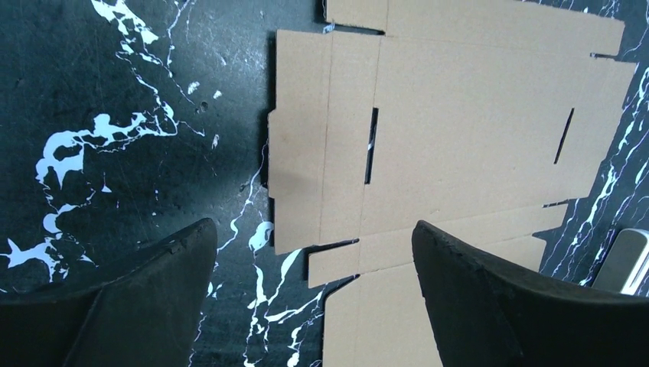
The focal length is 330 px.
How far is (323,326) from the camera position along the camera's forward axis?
24.6 centimetres

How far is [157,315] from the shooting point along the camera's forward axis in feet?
0.310

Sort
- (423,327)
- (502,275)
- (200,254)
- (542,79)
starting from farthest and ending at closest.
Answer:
(423,327) > (542,79) > (200,254) > (502,275)

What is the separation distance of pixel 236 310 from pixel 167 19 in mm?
167

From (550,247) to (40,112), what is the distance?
0.421 m

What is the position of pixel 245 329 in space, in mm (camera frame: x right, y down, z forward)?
(-49, 95, 219)

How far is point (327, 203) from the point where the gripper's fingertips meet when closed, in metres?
0.062

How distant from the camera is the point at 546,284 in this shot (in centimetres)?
7.6

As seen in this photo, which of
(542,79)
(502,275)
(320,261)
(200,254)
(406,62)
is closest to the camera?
(502,275)

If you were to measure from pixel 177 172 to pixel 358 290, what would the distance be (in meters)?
0.153

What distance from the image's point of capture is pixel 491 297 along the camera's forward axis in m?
0.081

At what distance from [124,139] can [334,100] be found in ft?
0.361

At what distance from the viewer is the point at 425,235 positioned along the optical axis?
0.131 m

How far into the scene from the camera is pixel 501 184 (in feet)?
0.896

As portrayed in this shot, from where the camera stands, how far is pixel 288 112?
0.182 metres

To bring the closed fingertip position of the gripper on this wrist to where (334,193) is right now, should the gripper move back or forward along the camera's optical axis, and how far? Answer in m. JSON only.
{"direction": "forward", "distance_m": 0.061}

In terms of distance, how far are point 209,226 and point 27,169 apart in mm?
86

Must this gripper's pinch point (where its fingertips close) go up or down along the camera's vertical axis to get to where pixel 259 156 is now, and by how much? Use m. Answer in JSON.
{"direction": "up", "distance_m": 0.035}

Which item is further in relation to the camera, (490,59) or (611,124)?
(611,124)

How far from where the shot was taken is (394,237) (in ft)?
0.798

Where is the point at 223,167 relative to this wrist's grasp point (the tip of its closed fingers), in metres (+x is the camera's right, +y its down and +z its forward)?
(-0.049, -0.028, 0.029)

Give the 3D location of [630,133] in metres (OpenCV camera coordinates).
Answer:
(0.314, -0.054, 0.329)

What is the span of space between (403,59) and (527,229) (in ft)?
0.713

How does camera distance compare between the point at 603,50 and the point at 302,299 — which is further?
the point at 603,50

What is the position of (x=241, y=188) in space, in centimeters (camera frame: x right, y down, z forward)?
(-4.3, 0.1, 18.6)

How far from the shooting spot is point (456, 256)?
0.102 m

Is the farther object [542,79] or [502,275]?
[542,79]
